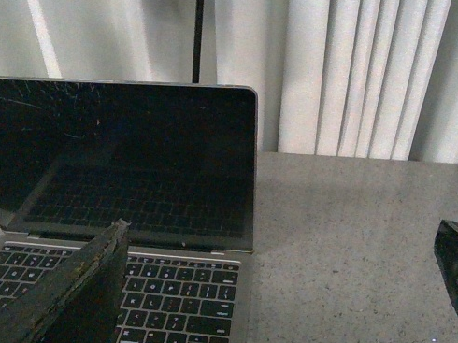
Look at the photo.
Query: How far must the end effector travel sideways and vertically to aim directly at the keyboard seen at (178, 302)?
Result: left by 3.0 inches / down by 9.6 inches
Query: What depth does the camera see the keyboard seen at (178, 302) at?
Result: approximately 14.4 inches
